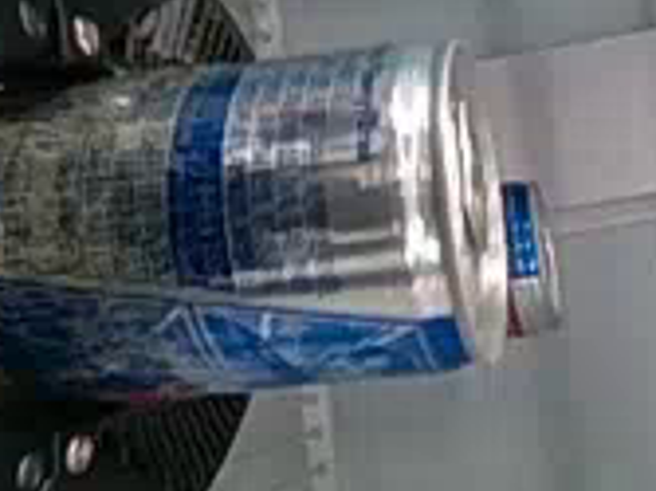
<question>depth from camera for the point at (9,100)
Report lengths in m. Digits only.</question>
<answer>0.154</answer>
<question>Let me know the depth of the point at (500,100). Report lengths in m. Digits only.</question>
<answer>0.432</answer>
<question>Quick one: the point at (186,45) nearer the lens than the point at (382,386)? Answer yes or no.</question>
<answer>yes</answer>
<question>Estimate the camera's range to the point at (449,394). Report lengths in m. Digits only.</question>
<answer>0.438</answer>
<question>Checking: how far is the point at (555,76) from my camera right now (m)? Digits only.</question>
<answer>0.422</answer>
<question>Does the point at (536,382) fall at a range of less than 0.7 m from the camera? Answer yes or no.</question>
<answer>yes</answer>
